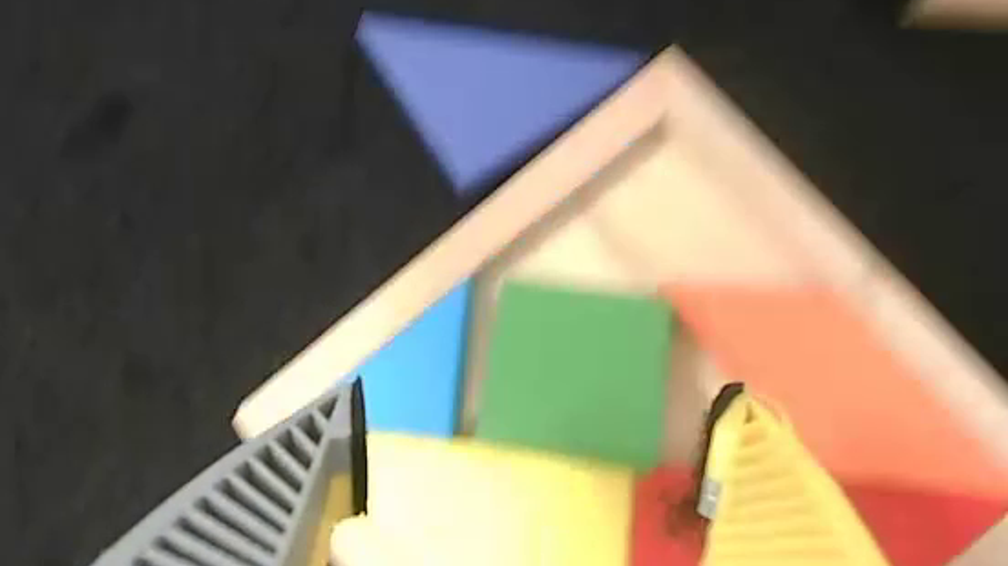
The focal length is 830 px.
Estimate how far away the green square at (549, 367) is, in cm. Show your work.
Physical size ~ 3.6 cm
Edges: (487, 357), (664, 387)
Size in the image = sqrt((664 - 487)**2 + (387 - 357)**2) = 180 px
Depth = focal length * physical size / size in the image = 830 * 3.6 / 180 = 16.6 cm
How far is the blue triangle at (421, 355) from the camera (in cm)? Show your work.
Physical size ~ 1.8 cm
Edges: (378, 352), (462, 359)
Size in the image = sqrt((462 - 378)**2 + (359 - 352)**2) = 84 px
Depth = focal length * physical size / size in the image = 830 * 1.8 / 84 = 17.8 cm
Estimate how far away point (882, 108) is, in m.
0.173
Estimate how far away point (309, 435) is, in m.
0.117
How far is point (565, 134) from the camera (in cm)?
18.2
